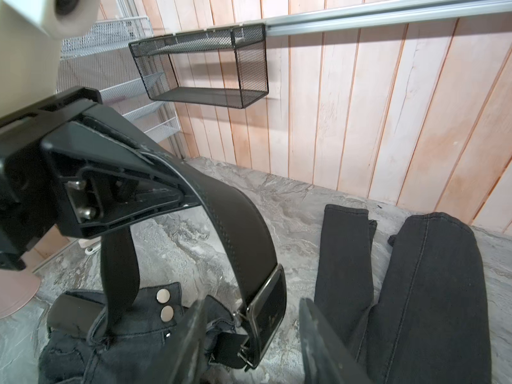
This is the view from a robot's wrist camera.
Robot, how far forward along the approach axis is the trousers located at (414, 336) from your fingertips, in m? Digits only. 0.129
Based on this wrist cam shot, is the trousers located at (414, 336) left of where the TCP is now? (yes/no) no
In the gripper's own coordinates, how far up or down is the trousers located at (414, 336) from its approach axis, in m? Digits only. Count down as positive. 0.231
